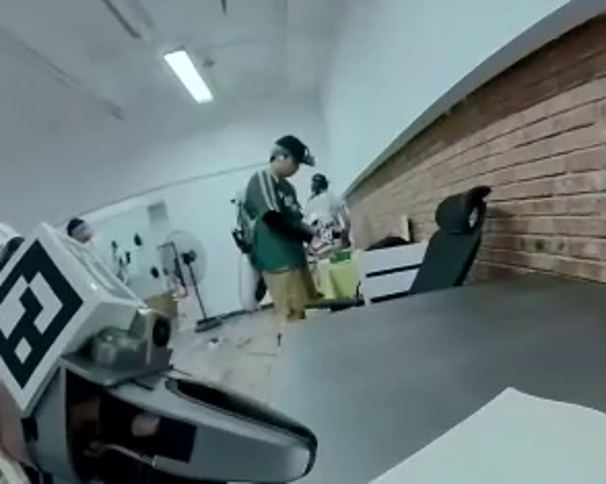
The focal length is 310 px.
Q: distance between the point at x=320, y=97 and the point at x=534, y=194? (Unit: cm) 435
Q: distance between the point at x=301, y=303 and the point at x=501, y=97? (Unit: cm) 172
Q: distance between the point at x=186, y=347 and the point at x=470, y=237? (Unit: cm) 407
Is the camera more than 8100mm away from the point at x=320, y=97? no
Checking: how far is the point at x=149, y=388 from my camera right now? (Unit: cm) 16
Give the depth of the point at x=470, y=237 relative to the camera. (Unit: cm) 88
